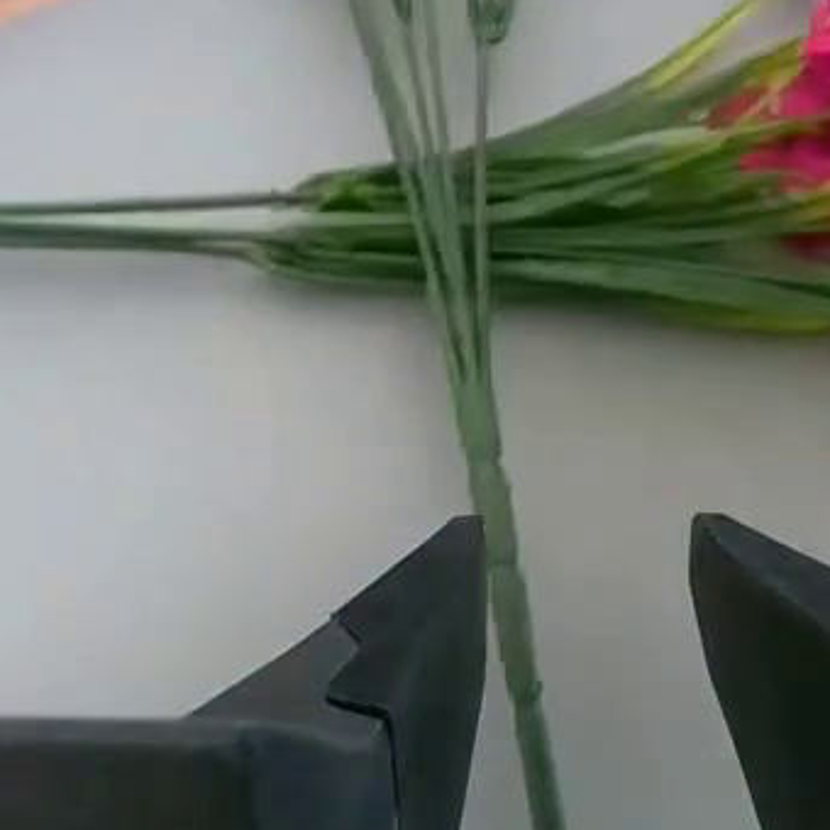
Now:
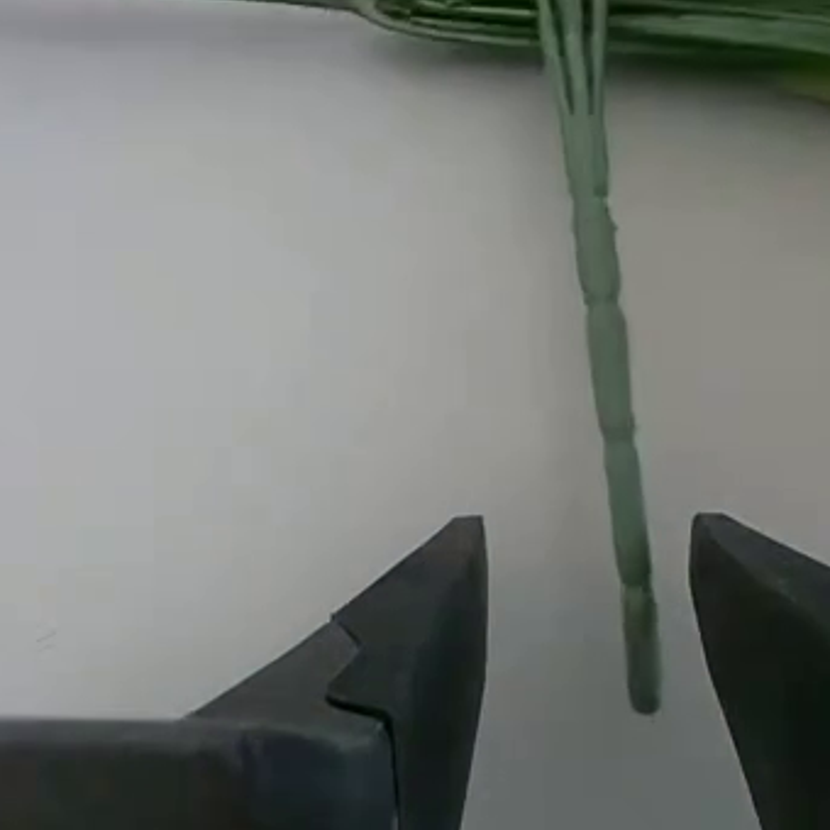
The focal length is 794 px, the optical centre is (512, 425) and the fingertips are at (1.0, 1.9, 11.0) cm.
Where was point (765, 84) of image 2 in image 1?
[625, 311]
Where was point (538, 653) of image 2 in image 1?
out of view
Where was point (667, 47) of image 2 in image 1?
[540, 285]
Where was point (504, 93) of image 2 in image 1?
[380, 321]
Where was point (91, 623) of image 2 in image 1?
out of view
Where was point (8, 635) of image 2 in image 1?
out of view
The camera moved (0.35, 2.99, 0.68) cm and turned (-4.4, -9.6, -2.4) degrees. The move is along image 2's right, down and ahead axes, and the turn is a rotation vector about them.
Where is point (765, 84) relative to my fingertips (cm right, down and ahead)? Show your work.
Same point in image 1: (625, 311)
Lens distortion: small
Without the rotation = (625, 311) rotated by (4.4, 9.6, 2.4) degrees = (774, 250)
Parallax in y = 250 − 84 = 166 px
Pixels from centre = 250 − 425 = -175 px
Depth = (focal length × move down − pixels from centre × move ahead) / parallax = (794 × 2.99 − (-175) × 0.68) / 166 = (2374.06 − (-119)) / 166 = 2493.06 / 166 = 15.0 cm
Right of the camera = (x − centre x) × depth / focal length = (765 − 512) × 15.0 / 794 = 4.8 cm
Down from the camera = (y − centre y) × depth / focal length = (84 − 425) × 15.0 / 794 = -6.4 cm
From the fingertips = (right, down, depth) − fingertips = (4.8, -6.4, 15.0) − (1.0, 1.9, 11.0) = (3.8, -8.3, 4.0) cm
If I closed now, would that point be between the fingertips? no
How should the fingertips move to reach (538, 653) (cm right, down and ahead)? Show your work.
Same point in image 1: out of view, so can't triangulate
Depth by eye ≈ 12.4 cm
Right of the camera = (x − centre x) × depth / focal length = (538 − 512) × 12.4 / 794 = 0.4 cm
Down from the camera = (y − centre y) × depth / focal length = (653 − 425) × 12.4 / 794 = 3.6 cm
From the fingertips = (right, down, depth) − fingertips = (0.4, 3.6, 12.4) − (1.0, 1.9, 11.0) = (-0.6, 1.7, 1.4) cm
If I closed now, would that point be between the fingertips? no
